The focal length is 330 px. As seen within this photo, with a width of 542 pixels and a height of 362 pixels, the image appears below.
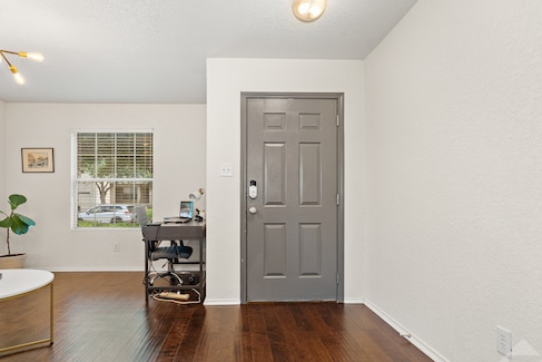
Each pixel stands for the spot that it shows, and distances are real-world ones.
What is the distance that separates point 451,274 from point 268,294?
176 centimetres

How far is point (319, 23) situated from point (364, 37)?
0.49 metres

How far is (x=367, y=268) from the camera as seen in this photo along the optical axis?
3.27 m

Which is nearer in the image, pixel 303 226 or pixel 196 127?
pixel 303 226

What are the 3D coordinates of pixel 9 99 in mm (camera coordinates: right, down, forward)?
(-3809, -1180, 4591)

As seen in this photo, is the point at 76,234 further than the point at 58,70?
Yes

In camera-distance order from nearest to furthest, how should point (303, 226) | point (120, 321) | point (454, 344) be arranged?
point (454, 344), point (120, 321), point (303, 226)

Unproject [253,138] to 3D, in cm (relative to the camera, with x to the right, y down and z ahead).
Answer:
(-19, -42, 330)

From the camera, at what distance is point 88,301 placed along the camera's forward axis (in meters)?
3.22

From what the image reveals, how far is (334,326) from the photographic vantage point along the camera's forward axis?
2658 mm

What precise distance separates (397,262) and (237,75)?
2285 mm

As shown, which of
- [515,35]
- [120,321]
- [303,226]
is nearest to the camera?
[515,35]

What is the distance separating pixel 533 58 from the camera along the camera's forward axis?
4.93ft

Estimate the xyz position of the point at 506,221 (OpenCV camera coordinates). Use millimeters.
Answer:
(1114, 193, 1607)

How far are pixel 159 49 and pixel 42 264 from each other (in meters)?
3.74

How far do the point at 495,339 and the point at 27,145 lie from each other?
229 inches

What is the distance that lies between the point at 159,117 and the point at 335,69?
2801 mm

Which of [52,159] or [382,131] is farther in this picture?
[52,159]

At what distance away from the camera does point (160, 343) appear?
2270 millimetres

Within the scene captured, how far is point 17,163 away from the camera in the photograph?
15.4 feet

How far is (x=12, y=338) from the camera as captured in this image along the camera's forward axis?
2.29 m

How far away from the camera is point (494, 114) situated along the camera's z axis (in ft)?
5.59

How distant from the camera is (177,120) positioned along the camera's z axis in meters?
4.94
